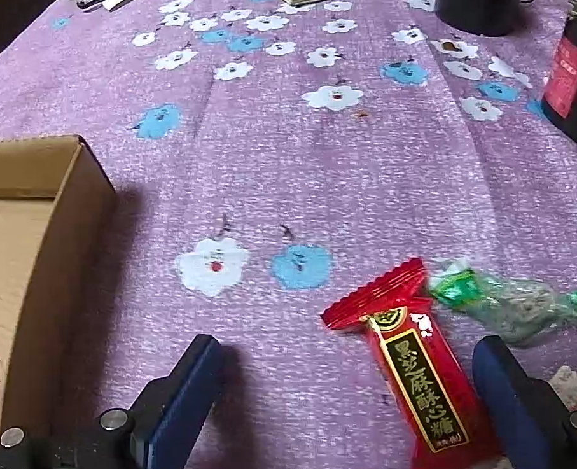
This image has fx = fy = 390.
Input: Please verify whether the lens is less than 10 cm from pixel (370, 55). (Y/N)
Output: N.
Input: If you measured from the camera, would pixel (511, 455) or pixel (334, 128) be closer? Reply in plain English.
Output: Pixel (511, 455) is closest.
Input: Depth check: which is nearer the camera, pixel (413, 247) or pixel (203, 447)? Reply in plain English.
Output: Pixel (203, 447) is the nearer one.
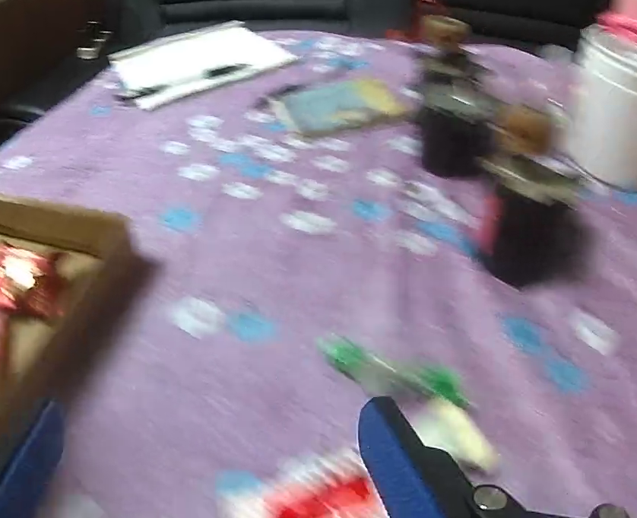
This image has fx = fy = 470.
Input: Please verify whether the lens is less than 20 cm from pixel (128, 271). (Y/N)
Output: N.
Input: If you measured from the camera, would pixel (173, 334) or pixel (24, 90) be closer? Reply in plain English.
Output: Pixel (173, 334) is closest.
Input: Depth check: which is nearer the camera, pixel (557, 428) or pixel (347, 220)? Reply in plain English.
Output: Pixel (557, 428) is the nearer one.
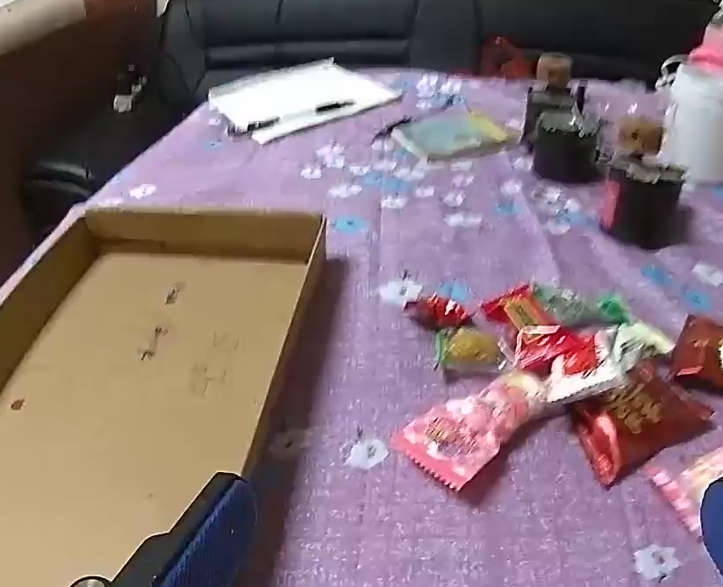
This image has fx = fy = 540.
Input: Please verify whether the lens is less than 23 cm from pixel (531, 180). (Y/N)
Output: N.
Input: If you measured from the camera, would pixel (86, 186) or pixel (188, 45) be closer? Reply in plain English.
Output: Pixel (86, 186) is closest.
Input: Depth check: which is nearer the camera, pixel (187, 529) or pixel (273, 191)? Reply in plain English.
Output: Pixel (187, 529) is the nearer one.
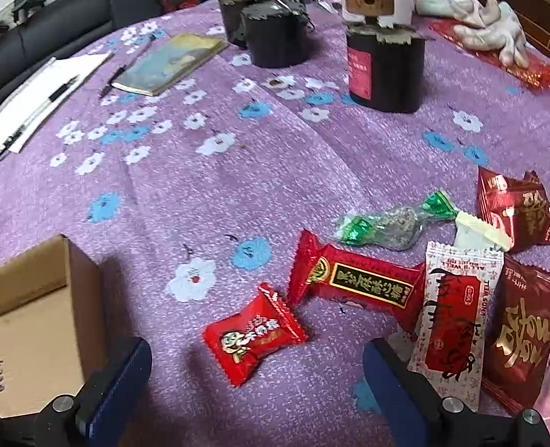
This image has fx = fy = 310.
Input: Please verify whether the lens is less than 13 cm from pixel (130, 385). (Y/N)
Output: Y.
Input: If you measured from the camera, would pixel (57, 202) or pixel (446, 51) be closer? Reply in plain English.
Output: Pixel (57, 202) is closest.
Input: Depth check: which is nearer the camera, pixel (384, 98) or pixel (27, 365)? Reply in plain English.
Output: Pixel (27, 365) is the nearer one.
